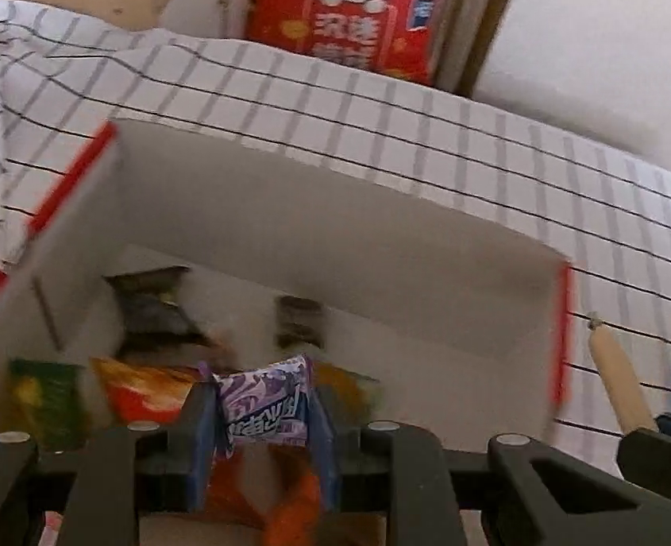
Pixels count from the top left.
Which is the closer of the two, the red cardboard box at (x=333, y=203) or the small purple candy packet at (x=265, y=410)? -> the small purple candy packet
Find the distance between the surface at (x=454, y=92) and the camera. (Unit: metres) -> approximately 1.128 m
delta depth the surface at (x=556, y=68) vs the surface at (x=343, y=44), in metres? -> approximately 0.158 m
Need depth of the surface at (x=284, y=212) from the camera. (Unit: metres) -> approximately 0.342 m
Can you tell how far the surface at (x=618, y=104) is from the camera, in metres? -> approximately 1.161 m
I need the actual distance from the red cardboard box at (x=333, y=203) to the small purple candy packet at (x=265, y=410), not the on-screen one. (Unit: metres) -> approximately 0.206 m
